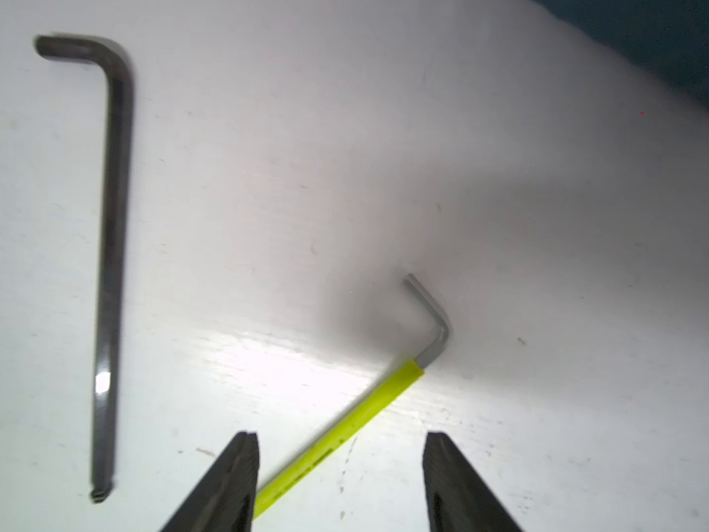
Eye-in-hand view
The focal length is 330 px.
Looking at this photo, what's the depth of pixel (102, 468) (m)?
Around 0.153 meters.
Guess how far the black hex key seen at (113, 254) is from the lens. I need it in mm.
Around 143 millimeters.
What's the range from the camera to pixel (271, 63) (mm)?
Around 133 millimeters.
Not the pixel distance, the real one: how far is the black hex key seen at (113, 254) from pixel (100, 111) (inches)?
Around 2.3 inches.
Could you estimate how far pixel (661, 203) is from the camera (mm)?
Around 136 millimeters.
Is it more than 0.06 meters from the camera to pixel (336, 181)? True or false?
True.
